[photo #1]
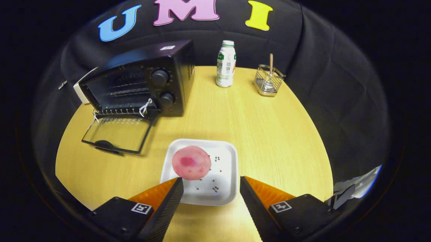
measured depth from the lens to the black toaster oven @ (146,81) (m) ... 0.220
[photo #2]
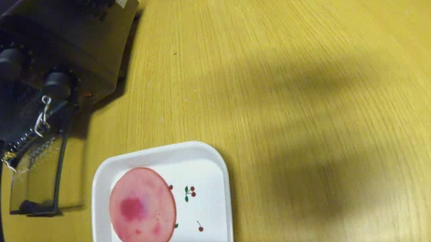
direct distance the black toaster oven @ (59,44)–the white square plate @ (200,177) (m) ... 0.206
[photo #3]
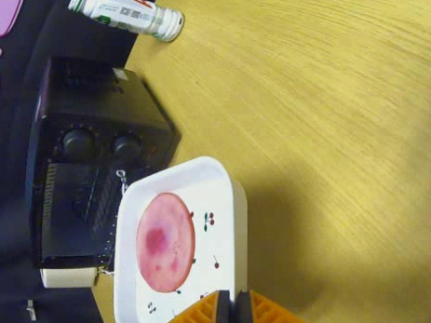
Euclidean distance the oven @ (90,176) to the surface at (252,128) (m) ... 0.234
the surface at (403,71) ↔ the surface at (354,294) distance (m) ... 0.199
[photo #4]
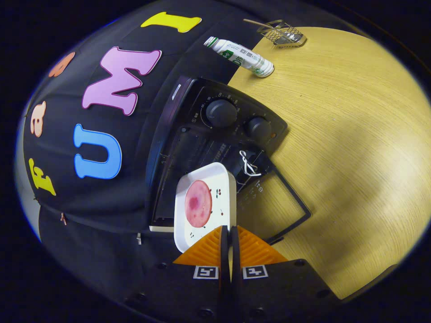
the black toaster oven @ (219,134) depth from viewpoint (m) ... 0.189
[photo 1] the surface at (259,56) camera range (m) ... 0.673
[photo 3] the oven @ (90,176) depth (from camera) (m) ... 0.394
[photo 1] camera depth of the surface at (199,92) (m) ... 0.415
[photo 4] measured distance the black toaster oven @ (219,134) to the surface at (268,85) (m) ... 0.247
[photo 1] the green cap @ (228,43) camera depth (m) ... 0.314
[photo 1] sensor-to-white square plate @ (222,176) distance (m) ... 0.224
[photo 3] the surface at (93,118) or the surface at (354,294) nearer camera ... surface at (354,294)
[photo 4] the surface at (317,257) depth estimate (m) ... 0.132
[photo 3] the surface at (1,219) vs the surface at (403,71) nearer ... surface at (403,71)
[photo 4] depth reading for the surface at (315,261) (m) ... 0.131
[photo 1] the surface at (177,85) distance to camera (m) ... 0.244
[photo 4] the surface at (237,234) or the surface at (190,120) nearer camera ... surface at (237,234)
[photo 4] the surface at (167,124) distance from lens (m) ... 0.171
